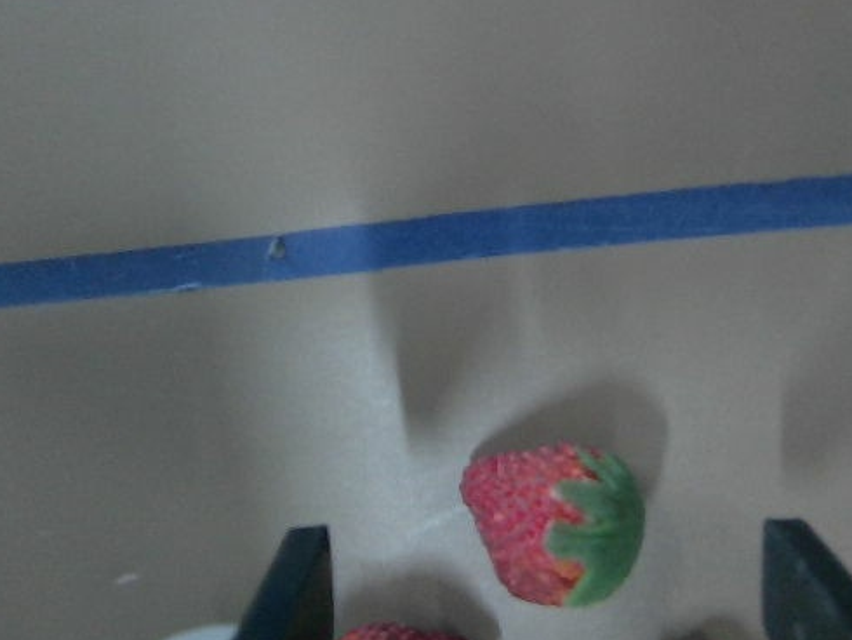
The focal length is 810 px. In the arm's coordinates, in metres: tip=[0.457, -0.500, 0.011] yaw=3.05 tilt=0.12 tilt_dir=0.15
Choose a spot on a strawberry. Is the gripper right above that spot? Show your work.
Strawberry: pixel (559, 517)
Spot straight below the gripper: (543, 551)
Gap right in the picture ≈ 0.004 m
Gap up in the picture ≈ 0.013 m
Picture right, in the arm's axes = (cos(yaw), sin(yaw)) = (cos(3.05), sin(3.05)) = (-0.996, 0.091)
Picture up, in the arm's axes = (-sin(yaw), cos(yaw)) = (-0.091, -0.996)
Move = gap right × picture right + gap up × picture up = 0.004 × (-0.996, 0.091) + 0.013 × (-0.091, -0.996) = (-0.005, -0.013) m
Goal = tip + move = (0.457, -0.500) + (-0.005, -0.013) = (0.452, -0.513) m
Length of the move = √((-0.005)² + (-0.013)²) = 0.014 m
Lined up (within 0.02 m)? 0.014 < 0.02, so yes
